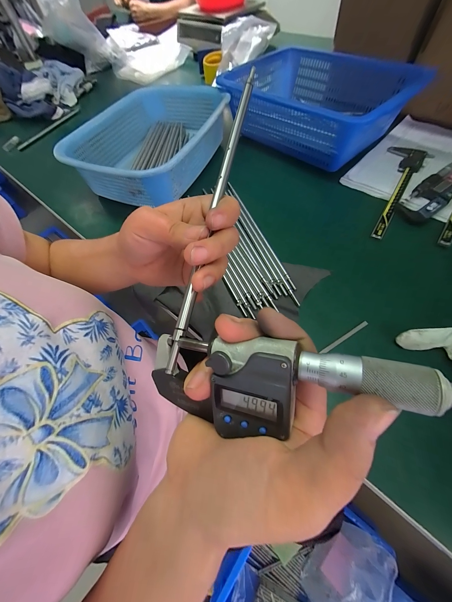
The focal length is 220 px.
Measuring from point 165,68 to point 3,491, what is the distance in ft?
3.60

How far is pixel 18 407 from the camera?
131 millimetres

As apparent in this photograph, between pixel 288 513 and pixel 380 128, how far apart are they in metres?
0.65

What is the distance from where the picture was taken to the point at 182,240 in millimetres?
153

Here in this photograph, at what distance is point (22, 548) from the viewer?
11.2 centimetres

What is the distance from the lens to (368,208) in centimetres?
41.4

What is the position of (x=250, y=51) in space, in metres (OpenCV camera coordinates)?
(0.070, -0.713, 0.630)

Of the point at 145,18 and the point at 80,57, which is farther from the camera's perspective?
the point at 145,18

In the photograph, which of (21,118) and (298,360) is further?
(21,118)

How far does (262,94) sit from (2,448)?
56.9 cm

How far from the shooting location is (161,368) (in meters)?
0.15

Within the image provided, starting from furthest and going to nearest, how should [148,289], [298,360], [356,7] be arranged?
[356,7] > [148,289] > [298,360]

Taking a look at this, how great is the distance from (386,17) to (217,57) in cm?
43.9

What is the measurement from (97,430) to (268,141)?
59.9 centimetres

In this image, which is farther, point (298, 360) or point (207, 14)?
point (207, 14)

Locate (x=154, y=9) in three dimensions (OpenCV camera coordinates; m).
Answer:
(-0.305, -1.251, 0.945)

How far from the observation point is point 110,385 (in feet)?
0.62

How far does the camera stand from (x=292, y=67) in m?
0.53

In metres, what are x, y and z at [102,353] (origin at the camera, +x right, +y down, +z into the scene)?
(-0.110, 0.046, 0.195)

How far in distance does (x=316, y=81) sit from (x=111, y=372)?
754mm

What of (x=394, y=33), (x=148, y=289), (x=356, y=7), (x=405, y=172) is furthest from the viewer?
(x=394, y=33)

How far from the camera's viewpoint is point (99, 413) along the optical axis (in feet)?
0.55

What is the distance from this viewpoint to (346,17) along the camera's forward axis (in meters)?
0.56
